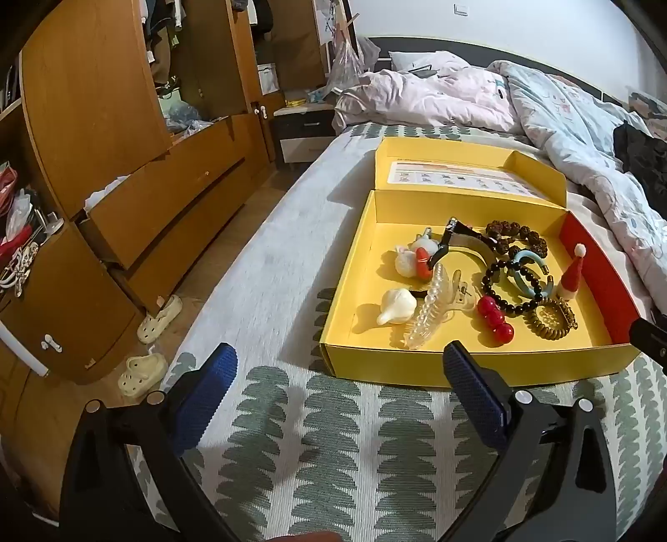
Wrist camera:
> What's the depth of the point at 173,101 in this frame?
Around 83.7 cm
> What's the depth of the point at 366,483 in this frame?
Around 14.6 cm
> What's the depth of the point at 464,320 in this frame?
Around 22.8 cm
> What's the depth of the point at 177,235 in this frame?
Around 80.5 cm
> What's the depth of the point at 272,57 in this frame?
Around 131.4 cm
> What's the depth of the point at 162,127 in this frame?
Around 56.7 cm
